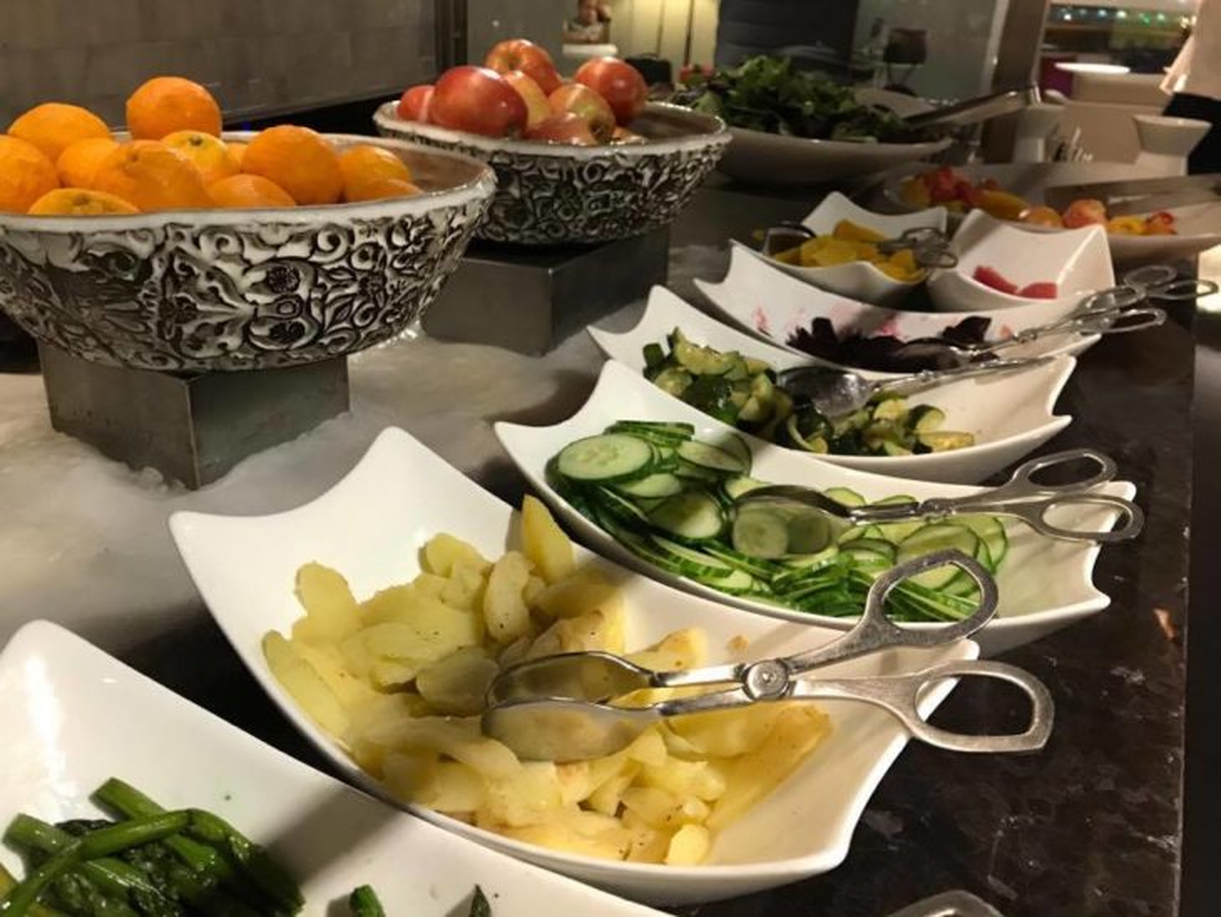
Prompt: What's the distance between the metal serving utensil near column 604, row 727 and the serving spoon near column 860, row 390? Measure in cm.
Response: 45.9

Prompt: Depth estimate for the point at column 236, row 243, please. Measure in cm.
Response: 86.0

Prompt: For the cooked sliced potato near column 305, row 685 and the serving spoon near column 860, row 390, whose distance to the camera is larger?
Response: serving spoon

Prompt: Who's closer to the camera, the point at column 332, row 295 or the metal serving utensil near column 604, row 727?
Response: metal serving utensil near column 604, row 727

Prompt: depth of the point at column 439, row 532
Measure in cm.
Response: 88.5

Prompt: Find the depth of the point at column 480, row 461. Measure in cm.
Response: 103.8

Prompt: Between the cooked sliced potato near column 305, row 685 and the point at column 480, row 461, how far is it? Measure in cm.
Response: 31.4

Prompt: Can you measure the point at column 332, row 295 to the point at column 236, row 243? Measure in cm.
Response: 7.2

